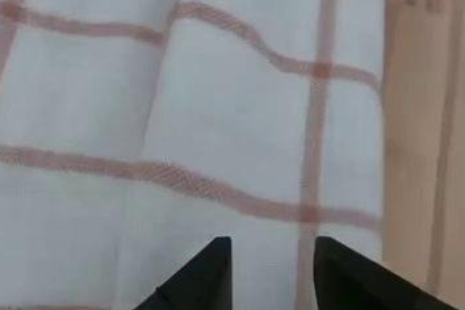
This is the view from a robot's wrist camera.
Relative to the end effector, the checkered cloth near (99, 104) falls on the left.
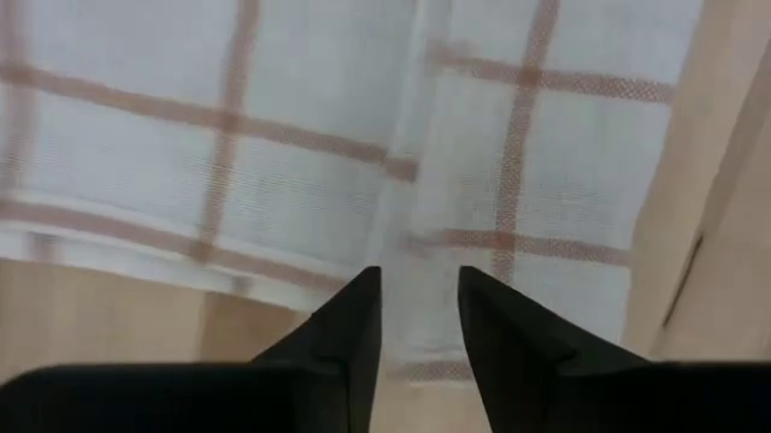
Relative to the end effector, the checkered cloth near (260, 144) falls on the left.
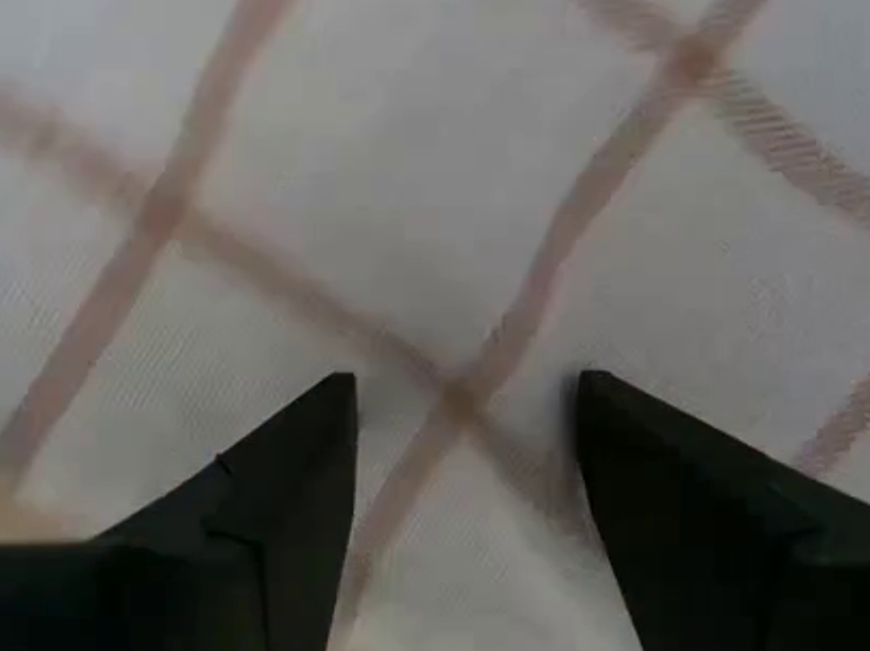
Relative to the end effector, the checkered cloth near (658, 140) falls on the right.
